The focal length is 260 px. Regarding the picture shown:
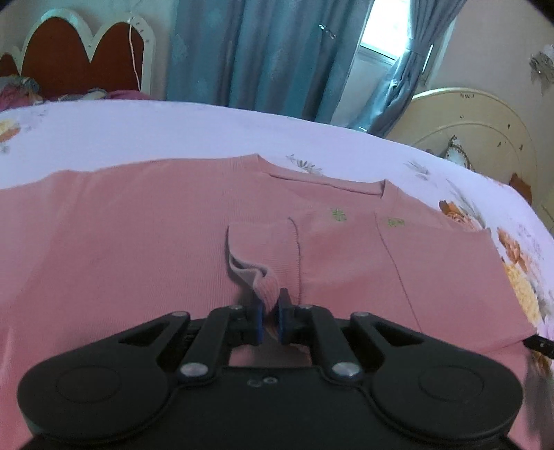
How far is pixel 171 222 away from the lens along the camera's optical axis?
18.7 centimetres

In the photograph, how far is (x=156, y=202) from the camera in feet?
0.650

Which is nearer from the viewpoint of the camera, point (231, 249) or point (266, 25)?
point (231, 249)

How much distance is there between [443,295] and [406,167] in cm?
26.3

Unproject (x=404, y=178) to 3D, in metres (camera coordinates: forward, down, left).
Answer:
(0.348, -0.086, -0.206)

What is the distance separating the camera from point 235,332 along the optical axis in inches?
3.83

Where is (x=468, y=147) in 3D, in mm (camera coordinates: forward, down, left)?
(1199, -549, -1259)

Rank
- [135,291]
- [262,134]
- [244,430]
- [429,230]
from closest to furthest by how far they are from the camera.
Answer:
[244,430]
[135,291]
[429,230]
[262,134]

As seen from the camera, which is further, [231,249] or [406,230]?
[406,230]

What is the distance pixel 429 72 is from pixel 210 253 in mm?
1583

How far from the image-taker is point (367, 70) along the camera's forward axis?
3.453 feet

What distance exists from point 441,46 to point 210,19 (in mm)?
1227

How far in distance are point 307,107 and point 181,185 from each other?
108.5 centimetres

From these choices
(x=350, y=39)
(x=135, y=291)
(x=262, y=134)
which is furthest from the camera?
(x=350, y=39)

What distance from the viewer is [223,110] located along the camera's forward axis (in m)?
0.381

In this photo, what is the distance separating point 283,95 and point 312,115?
0.568ft

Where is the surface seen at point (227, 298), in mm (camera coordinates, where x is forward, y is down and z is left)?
(152, 39, 26)

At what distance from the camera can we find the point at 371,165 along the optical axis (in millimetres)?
344

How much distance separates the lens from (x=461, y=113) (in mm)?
1071

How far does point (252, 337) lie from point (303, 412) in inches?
2.34

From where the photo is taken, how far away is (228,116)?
369 mm

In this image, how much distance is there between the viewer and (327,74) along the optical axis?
1005 mm

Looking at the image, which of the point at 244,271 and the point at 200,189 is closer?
the point at 244,271
